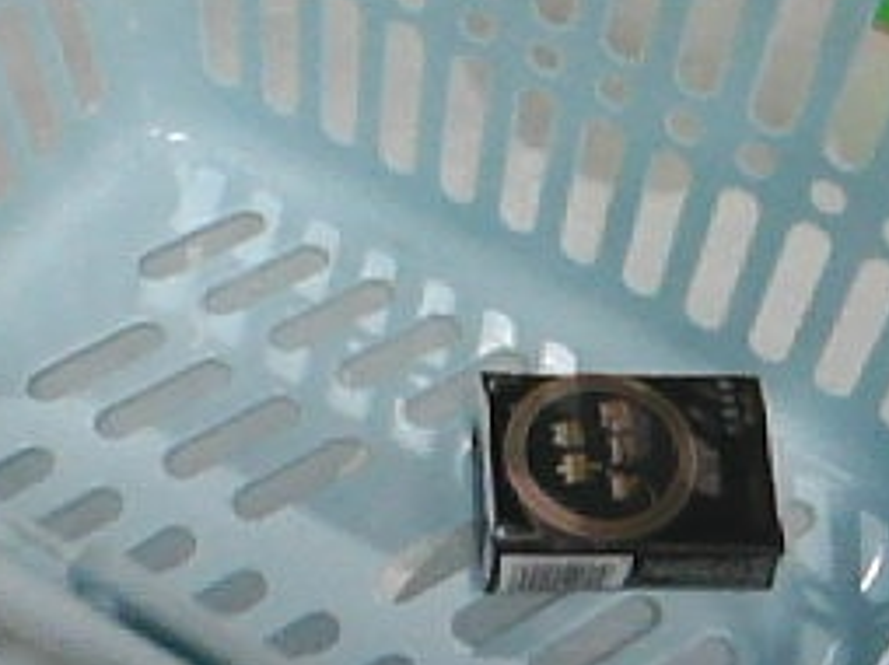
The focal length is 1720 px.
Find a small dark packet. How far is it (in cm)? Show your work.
Pixel: (624, 477)
Edge pixels: (474, 483), (775, 483)
Apparent span = 775 − 474 = 301 px
Real span ≈ 7.4 cm
Depth = focal length × real span ÷ apparent span = 1720 × 7.4 ÷ 301 = 42.3 cm
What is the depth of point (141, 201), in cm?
48.5
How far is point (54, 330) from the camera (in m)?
0.460
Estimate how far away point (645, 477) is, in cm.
41.9
